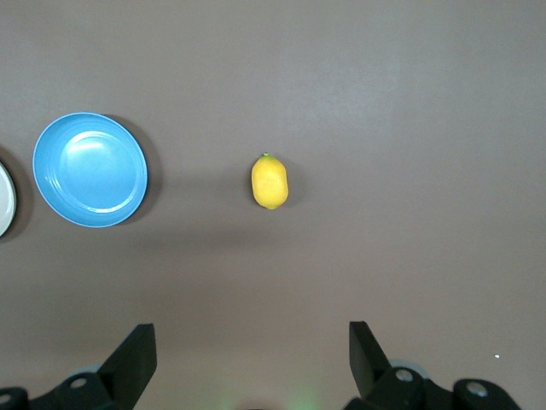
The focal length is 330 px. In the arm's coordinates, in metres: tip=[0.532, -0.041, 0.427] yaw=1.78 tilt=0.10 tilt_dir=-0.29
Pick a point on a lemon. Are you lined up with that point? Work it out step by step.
Lemon: pixel (270, 183)
Spot straight below the gripper: (277, 195)
Error right in the image ≈ -0.011 m
Error up in the image ≈ 0.021 m
Image right, in the arm's axes = (cos(yaw), sin(yaw)) = (cos(1.78), sin(1.78)) = (-0.208, 0.978)
Image up, in the arm's axes = (-sin(yaw), cos(yaw)) = (-0.978, -0.208)
Move = error right × image right + error up × image up = -0.011 × (-0.208, 0.978) + 0.021 × (-0.978, -0.208) = (-0.018, -0.015) m
Target = tip + move = (0.532, -0.041) + (-0.018, -0.015) = (0.514, -0.056) m
Length of the move = √((-0.018)² + (-0.015)²) = 0.023 m
Lined up (within 0.02 m)? 0.023 ≥ 0.02, so no
